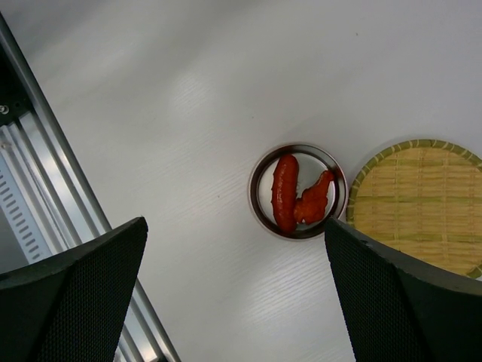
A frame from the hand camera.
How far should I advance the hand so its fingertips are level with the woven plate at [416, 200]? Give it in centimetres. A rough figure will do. Roughly 13 centimetres.
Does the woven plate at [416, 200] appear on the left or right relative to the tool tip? Right, I think.
